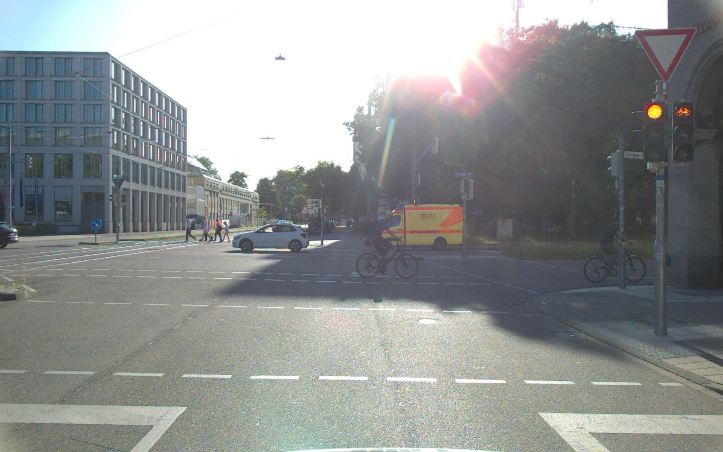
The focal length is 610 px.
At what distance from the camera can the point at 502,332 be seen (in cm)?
915

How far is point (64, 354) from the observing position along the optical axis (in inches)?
275

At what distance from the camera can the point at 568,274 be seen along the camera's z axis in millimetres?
18696

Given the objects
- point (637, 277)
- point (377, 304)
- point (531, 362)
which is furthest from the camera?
point (637, 277)

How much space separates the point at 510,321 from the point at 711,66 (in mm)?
7383

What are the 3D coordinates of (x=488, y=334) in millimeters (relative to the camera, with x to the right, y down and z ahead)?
(1774, 1565, 8930)

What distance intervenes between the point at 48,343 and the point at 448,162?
38.2 metres

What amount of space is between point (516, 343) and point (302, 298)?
545cm

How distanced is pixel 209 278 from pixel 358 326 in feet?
26.2

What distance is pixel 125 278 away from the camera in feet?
51.7

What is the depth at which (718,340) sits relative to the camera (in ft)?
26.3

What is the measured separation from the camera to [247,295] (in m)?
13.1

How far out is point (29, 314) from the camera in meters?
9.75

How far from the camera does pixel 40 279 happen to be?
1532 cm

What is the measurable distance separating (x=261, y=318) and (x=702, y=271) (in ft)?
32.9

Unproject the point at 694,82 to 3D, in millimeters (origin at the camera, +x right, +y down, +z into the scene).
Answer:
(7251, -2957, 13471)

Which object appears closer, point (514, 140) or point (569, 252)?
point (569, 252)

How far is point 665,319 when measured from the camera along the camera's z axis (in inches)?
381

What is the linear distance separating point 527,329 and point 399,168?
40318 millimetres

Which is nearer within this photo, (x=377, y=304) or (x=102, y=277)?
(x=377, y=304)

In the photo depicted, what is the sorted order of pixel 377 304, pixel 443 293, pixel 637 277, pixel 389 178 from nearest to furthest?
1. pixel 377 304
2. pixel 443 293
3. pixel 637 277
4. pixel 389 178

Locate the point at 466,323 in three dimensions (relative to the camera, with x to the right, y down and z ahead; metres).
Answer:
(1.61, 1.56, 9.88)

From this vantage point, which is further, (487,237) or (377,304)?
(487,237)
